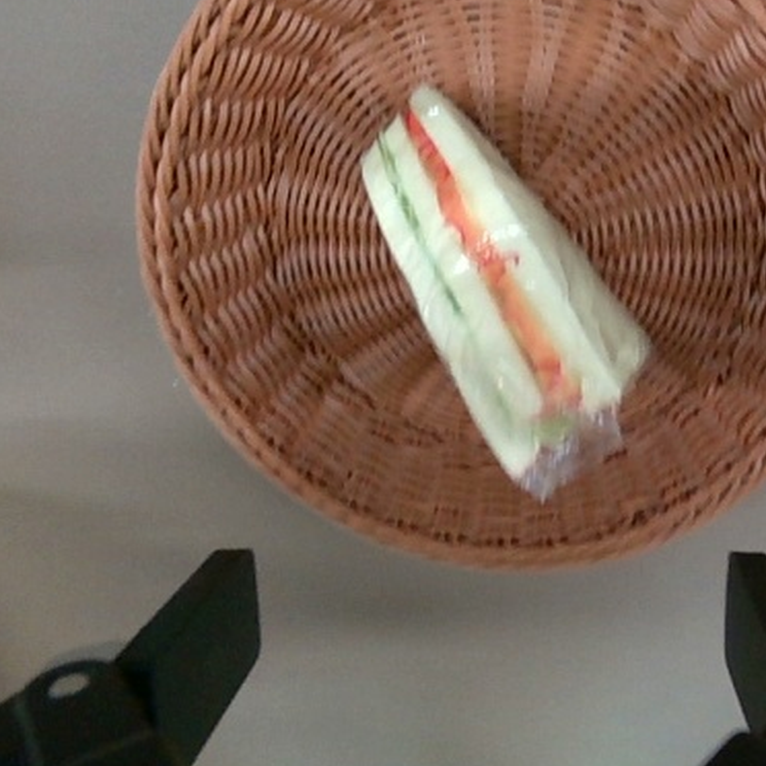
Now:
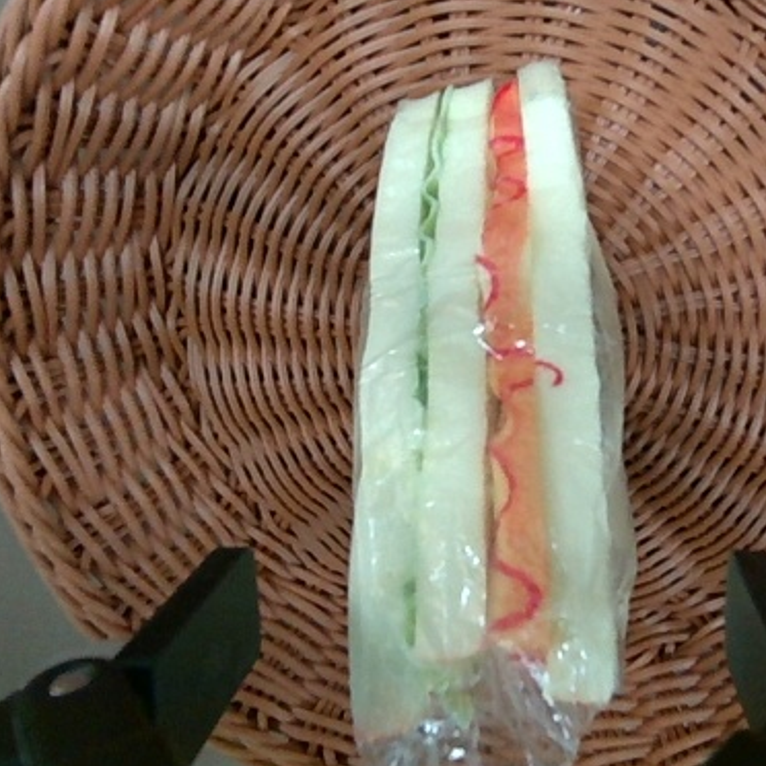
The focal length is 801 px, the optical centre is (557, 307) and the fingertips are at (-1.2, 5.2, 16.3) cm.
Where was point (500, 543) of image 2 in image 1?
[532, 354]
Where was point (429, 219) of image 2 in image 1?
[411, 215]
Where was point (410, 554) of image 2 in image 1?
[490, 382]
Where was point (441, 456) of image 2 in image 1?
[478, 329]
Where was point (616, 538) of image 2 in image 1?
[606, 325]
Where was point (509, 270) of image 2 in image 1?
[463, 218]
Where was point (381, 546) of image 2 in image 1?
[475, 386]
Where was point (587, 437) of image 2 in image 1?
[544, 280]
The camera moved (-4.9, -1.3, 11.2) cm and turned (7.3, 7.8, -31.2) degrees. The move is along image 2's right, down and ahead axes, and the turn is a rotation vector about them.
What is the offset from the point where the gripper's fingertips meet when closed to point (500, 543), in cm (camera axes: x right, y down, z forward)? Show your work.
In image 1: (532, 354)
Lens distortion: small
Corrected for the turn = (532, 354) rotated by (-7.3, -7.8, 31.2) degrees = (377, 404)
Disparity in y = 404 − 543 = -139 px
Pixels from centre = 404 − 307 = 97 px
Depth = (focal length × move down − pixels from centre × move ahead) ÷ disparity = (801 × (-1.3) − 97 × 11.2) ÷ (-139) = (-1041.3 − 1086.4) ÷ (-139) = -2127.7 ÷ (-139) = 15.3 cm
Right of the camera = (x − centre x) × depth ÷ focal length = (500 − 557) × 15.3 ÷ 801 = -1.1 cm
Down from the camera = (y − centre y) × depth ÷ focal length = (543 − 307) × 15.3 ÷ 801 = 4.5 cm
Offset = (right, down, depth) − fingertips = (-1.1, 4.5, 15.3) − (-1.2, 5.2, 16.3) = (0.1, -0.7, -1.0) cm
Between the fingers? yes
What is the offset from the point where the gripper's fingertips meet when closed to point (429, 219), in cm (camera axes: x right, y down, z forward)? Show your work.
In image 1: (411, 215)
Lens distortion: small
Corrected for the turn = (411, 215) rotated by (-7.3, -7.8, 31.2) degrees = (346, 219)
Disparity in x = 346 − 429 = -83 px
Pixels from centre = 346 − 557 = -211 px
Depth = (focal length × move right − pixels from centre × move ahead) ÷ disparity = (801 × (-4.9) − (-211) × 11.2) ÷ (-83) = (-3924.9 − (-2363.2)) ÷ (-83) = -1561.7 ÷ (-83) = 18.8 cm
Right of the camera = (x − centre x) × depth ÷ focal length = (429 − 557) × 18.8 ÷ 801 = -3.0 cm
Down from the camera = (y − centre y) × depth ÷ focal length = (219 − 307) × 18.8 ÷ 801 = -2.1 cm
Offset = (right, down, depth) − fingertips = (-3.0, -2.1, 18.8) − (-1.2, 5.2, 16.3) = (-1.8, -7.3, 2.5) cm
Between the fingers? no
